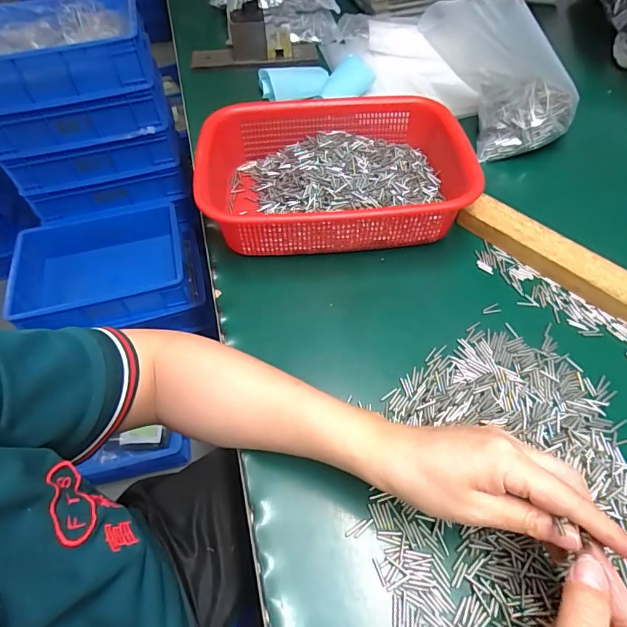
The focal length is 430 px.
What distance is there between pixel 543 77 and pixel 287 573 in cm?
57.4

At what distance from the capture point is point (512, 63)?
0.487 m

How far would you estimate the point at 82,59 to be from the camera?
2.824 ft

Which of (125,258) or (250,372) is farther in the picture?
(125,258)

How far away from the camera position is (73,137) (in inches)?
38.78

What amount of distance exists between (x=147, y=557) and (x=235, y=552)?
240 mm

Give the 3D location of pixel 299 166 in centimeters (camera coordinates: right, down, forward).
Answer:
(-1.6, -17.4, 50.1)

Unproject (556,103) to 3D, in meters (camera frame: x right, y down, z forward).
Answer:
(0.303, -0.262, 0.527)

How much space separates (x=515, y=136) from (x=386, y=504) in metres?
0.466

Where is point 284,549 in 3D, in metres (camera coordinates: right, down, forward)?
(-0.021, 0.166, 0.306)

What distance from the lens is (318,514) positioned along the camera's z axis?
1.045ft

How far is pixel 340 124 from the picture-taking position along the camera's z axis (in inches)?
20.61

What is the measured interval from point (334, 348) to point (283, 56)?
0.565 meters

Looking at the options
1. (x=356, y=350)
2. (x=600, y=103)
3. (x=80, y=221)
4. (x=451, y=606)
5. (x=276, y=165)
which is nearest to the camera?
(x=451, y=606)

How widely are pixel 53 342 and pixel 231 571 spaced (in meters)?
0.315

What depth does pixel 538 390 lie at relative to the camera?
1.201 ft

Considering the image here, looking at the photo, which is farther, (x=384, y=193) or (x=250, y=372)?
(x=384, y=193)

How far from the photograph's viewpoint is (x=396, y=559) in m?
0.298

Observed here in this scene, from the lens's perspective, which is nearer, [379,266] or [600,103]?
[379,266]

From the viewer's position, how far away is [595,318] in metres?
0.408

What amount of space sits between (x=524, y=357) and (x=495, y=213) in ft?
0.560

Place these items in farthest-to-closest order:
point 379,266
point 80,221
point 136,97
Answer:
point 80,221, point 136,97, point 379,266

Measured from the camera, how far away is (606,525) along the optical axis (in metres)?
0.226
